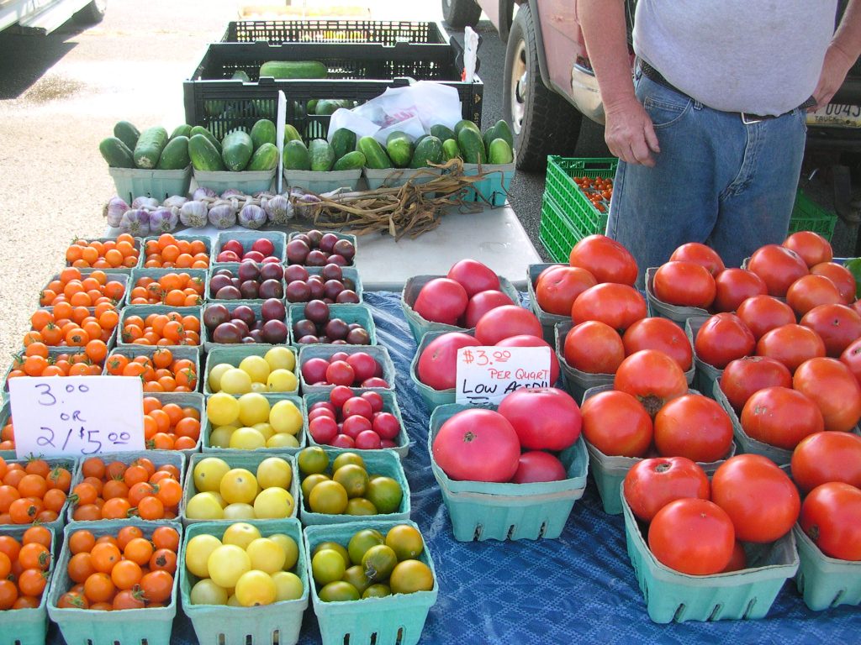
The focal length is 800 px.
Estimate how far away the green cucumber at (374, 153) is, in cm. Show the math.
Opposite edges: (364, 136), (381, 169)
True size ≈ 15.8 cm
Size in pixels = √((381 - 364)² + (169 - 136)²) = 37 px
Depth = focal length × true size / size in pixels = 800 × 15.8 / 37 = 341.6 cm
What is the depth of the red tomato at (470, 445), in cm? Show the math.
Opposite edges: (431, 446), (520, 446)
True size ≈ 17.4 cm
Size in pixels = 520 - 431 = 89 px
Depth = focal length × true size / size in pixels = 800 × 17.4 / 89 = 156.4 cm
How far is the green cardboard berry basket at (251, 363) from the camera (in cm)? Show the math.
Opposite edges: (205, 369), (296, 369)
True size ≈ 24.2 cm
Size in pixels = 296 - 205 = 91 px
Depth = focal length × true size / size in pixels = 800 × 24.2 / 91 = 212.7 cm
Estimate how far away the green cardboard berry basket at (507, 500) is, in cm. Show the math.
Opposite edges: (431, 470), (588, 470)
True size ≈ 31.3 cm
Size in pixels = 588 - 431 = 157 px
Depth = focal length × true size / size in pixels = 800 × 31.3 / 157 = 159.5 cm
